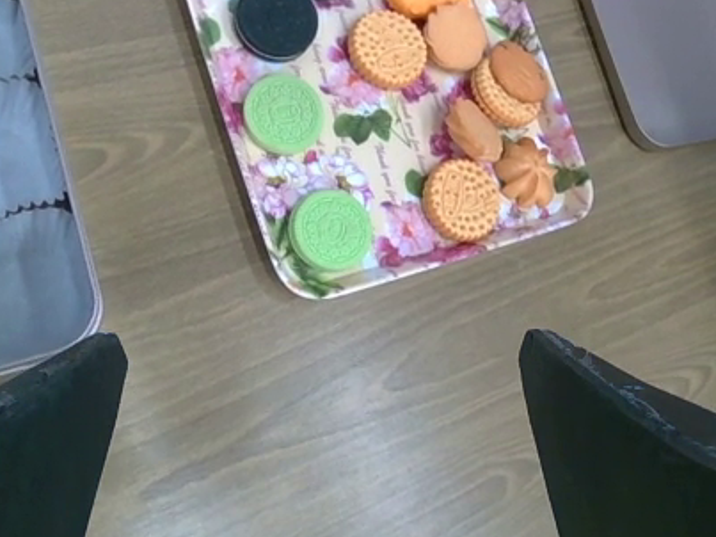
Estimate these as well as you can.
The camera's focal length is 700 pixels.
Question: How far off is pixel (295, 27) from whoever took this picture? [centimetres]
Answer: 38.3 cm

Question: How far off is pixel (514, 418) from whoever took this picture? [centimetres]
Answer: 40.1 cm

Question: How far off is pixel (119, 464) from whoever took this picture? [centimetres]
Answer: 31.8 cm

